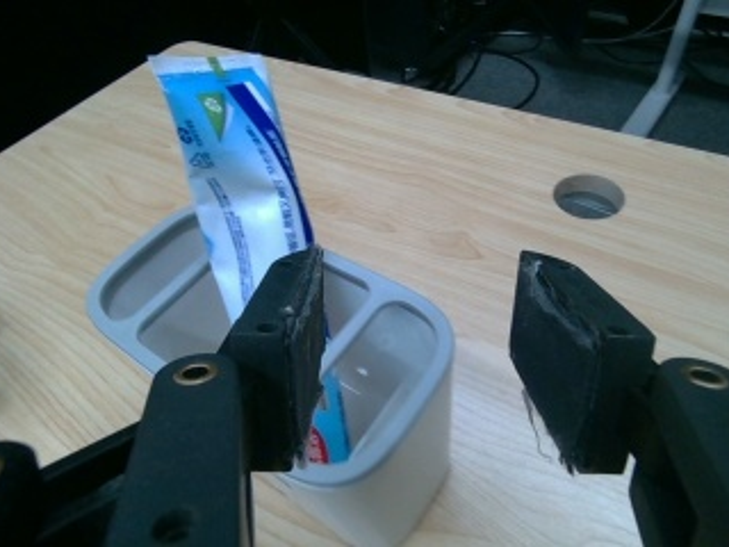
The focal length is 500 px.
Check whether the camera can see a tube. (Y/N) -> Y
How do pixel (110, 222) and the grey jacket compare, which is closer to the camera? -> I can't answer that: there isn't a grey jacket in the photo.
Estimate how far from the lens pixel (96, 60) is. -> Roughly 39.2 inches.
